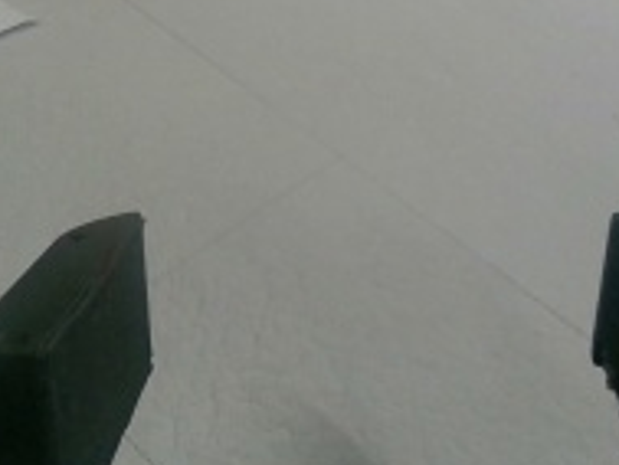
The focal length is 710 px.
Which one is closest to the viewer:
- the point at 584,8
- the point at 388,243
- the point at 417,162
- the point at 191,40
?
the point at 388,243

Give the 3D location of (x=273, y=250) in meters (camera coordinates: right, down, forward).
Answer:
(-0.009, 0.004, 0.169)

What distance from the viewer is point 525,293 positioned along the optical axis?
0.562ft

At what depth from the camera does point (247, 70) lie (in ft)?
0.699

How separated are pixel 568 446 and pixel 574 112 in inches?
4.60

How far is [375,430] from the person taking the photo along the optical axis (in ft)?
0.465

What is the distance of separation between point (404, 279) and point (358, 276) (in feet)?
0.036

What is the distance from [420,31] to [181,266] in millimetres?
130

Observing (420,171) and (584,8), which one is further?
(584,8)

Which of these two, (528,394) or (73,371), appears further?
(528,394)

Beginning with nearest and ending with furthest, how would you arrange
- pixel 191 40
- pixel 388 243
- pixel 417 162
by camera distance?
1. pixel 388 243
2. pixel 417 162
3. pixel 191 40

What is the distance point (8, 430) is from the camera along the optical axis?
66 millimetres

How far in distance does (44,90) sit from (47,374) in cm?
14.5

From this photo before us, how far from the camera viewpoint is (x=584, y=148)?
212mm

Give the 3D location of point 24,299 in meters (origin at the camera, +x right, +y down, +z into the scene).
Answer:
(-0.031, 0.007, 0.076)

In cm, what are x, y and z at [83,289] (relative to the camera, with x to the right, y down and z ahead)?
(-2.5, 0.6, 7.8)

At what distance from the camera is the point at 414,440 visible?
142 millimetres

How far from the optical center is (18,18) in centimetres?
21.3

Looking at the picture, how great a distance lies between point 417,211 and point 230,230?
0.161ft

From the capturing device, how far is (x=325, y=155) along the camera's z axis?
194mm

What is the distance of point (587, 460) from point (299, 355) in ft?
0.204

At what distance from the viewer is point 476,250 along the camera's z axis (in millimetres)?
178

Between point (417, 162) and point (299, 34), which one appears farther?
point (299, 34)
